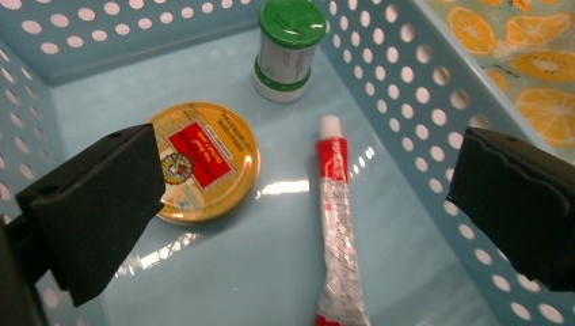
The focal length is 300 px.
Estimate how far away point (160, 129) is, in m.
0.163
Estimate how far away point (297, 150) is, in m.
0.195
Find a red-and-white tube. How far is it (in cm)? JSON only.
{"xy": [342, 306], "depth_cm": 14.4}
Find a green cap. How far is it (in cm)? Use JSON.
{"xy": [292, 19], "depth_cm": 16.6}
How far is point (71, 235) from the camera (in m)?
0.054
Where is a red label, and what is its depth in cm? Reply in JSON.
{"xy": [190, 140], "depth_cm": 16.3}
